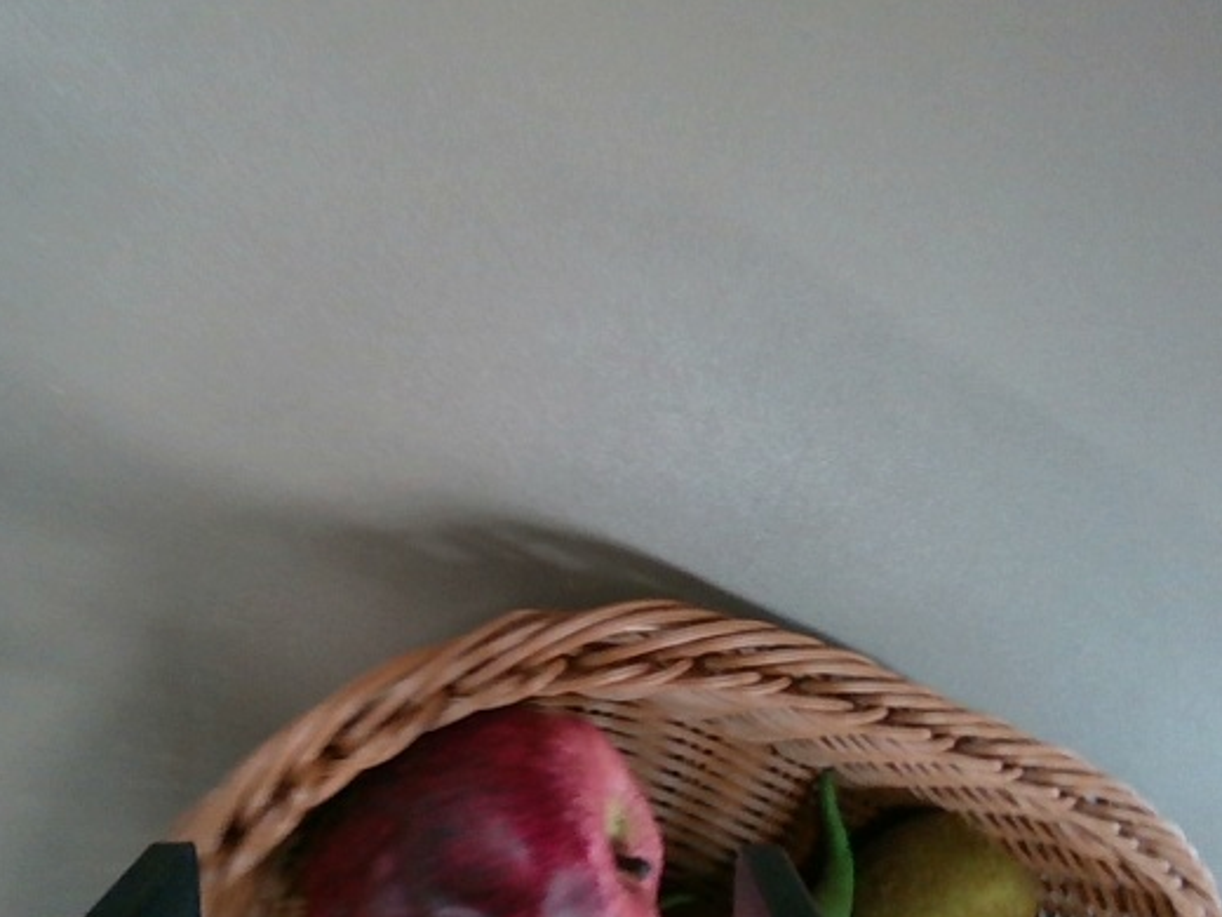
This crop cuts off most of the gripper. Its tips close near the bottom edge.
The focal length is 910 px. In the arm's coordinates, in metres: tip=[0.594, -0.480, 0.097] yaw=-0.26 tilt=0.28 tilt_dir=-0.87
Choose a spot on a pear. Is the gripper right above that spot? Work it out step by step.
Pear: at (948, 901)
Spot straight below the gripper: (450, 840)
Error right in the image ≈ 0.144 m
Error up in the image ≈ -0.060 m
Image right, in the arm's axes = (cos(yaw), sin(yaw)) = (cos(-0.26), sin(-0.26)) = (0.966, -0.257)
Image up, in the arm's axes = (-sin(yaw), cos(yaw)) = (0.257, 0.966)
Move = error right × image right + error up × image up = 0.144 × (0.966, -0.257) + (-0.060) × (0.257, 0.966) = (0.124, -0.095) m
Goal = tip + move = (0.594, -0.480) + (0.124, -0.095) = (0.718, -0.575) m
Distance to move = √(0.124² + (-0.095)²) = 0.156 m
Lined up (within 0.02 m)? 0.156 ≥ 0.02, so no
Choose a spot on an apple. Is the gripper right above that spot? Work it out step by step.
Apple: at (482, 873)
Spot straight below the gripper: (450, 840)
Error right in the image ≈ 0.006 m
Error up in the image ≈ -0.006 m
Image right, in the arm's axes = (cos(yaw), sin(yaw)) = (cos(-0.26), sin(-0.26)) = (0.966, -0.257)
Image up, in the arm's axes = (-sin(yaw), cos(yaw)) = (0.257, 0.966)
Move = error right × image right + error up × image up = 0.006 × (0.966, -0.257) + (-0.006) × (0.257, 0.966) = (0.004, -0.007) m
Goal = tip + move = (0.594, -0.480) + (0.004, -0.007) = (0.598, -0.487) m
Distance to move = √(0.004² + (-0.007)²) = 0.008 m
Lined up (within 0.02 m)? 0.008 < 0.02, so yes
